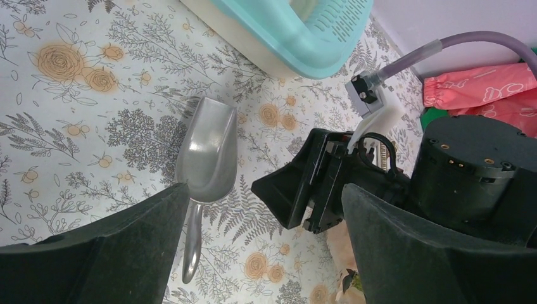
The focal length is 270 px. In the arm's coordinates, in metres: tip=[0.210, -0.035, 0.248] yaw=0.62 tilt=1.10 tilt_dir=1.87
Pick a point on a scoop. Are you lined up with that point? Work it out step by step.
Scoop: at (206, 166)
Spot straight below the gripper: (169, 189)
Error right in the image ~ 0.046 m
Error up in the image ~ 0.032 m
Image right, in the arm's axes = (cos(yaw), sin(yaw)) = (cos(0.62), sin(0.62)) = (0.814, 0.581)
Image up, in the arm's axes = (-sin(yaw), cos(yaw)) = (-0.581, 0.814)
Move = error right * image right + error up * image up = 0.046 * (0.814, 0.581) + 0.032 * (-0.581, 0.814) = (0.019, 0.053) m
Target = tip + move = (0.210, -0.035) + (0.019, 0.053) = (0.229, 0.018) m
Distance to move = sqrt(0.019**2 + 0.053**2) = 0.056 m
Lined up (within 0.02 m)? 0.056 >= 0.02, so no
